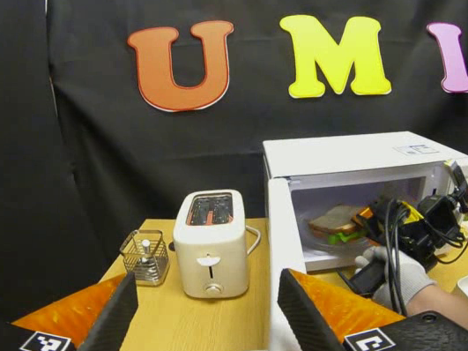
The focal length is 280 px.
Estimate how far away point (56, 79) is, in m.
0.689
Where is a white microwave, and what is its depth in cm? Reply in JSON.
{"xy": [364, 156], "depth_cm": 46.1}
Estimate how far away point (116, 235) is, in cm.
84.8
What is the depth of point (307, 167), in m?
0.439
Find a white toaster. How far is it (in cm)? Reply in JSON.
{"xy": [211, 245], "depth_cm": 40.5}
